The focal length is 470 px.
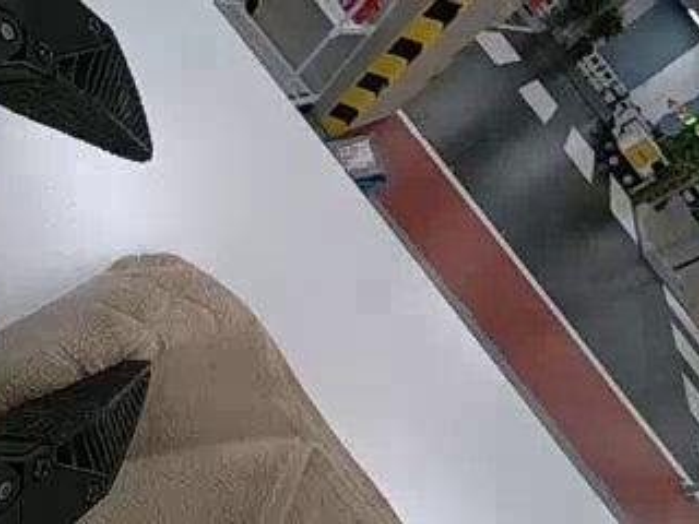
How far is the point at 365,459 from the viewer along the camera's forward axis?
29.6cm

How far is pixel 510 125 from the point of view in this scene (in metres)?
4.735

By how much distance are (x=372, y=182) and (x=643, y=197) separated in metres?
7.006

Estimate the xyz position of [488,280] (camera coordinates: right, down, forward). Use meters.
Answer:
(0.720, 0.097, 2.497)

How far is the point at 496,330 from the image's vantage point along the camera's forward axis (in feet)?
7.488

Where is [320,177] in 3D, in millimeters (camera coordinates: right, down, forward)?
(-26, -74, 416)

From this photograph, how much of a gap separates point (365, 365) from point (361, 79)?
1823 mm

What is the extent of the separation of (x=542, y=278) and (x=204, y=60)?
304.1 centimetres

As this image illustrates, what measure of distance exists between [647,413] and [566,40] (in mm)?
12499

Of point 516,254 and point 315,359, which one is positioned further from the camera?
point 516,254

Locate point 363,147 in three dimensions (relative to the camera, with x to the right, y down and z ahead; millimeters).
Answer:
(58, -482, 1988)

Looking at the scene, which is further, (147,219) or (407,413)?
(407,413)

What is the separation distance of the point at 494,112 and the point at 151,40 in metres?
4.693

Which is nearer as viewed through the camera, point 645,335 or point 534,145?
point 645,335

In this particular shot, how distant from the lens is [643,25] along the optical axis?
12.338 meters

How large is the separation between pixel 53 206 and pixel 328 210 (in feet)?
0.690

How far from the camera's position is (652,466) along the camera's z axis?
271.9 centimetres

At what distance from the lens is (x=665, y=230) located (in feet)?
23.850

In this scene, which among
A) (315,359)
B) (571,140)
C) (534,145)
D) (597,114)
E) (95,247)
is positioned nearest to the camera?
(95,247)

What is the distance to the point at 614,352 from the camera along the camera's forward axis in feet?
10.851

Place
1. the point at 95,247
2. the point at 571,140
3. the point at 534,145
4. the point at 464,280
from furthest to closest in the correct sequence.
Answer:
the point at 571,140
the point at 534,145
the point at 464,280
the point at 95,247

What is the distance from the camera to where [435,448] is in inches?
13.49

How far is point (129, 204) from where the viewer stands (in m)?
0.278
